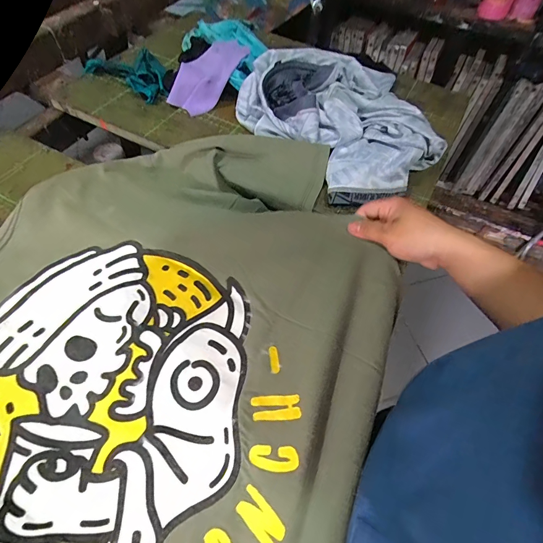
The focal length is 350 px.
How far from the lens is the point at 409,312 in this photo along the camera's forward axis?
670 mm

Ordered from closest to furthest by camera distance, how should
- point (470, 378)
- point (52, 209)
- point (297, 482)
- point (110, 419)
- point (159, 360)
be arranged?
point (470, 378)
point (297, 482)
point (110, 419)
point (159, 360)
point (52, 209)

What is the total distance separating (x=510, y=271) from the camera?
1.059ft

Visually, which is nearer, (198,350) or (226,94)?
(198,350)

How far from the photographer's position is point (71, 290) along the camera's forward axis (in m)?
0.372

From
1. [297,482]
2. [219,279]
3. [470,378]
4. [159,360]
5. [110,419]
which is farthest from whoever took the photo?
[219,279]

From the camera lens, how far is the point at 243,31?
62.6cm

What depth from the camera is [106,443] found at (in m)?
0.289

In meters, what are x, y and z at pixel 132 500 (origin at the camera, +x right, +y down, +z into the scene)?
(-0.105, 0.173, 0.266)

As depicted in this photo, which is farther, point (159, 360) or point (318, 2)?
point (318, 2)

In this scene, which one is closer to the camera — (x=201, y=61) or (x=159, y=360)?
(x=159, y=360)

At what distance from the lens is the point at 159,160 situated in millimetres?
508

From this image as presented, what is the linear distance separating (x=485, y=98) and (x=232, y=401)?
5.129 feet

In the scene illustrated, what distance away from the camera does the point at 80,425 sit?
29.8 centimetres

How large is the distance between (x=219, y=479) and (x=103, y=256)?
0.260 metres

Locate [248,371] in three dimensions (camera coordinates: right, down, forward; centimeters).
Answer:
(-2.1, 9.3, 32.5)

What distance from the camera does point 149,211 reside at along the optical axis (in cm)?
42.5

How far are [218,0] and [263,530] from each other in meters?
1.936

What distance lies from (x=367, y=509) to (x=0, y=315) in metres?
0.373

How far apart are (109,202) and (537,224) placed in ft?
6.309

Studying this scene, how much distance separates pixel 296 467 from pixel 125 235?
0.300 m

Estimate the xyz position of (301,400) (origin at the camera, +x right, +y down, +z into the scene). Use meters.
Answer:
(0.026, 0.110, 0.301)

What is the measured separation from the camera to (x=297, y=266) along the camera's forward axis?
0.373 metres
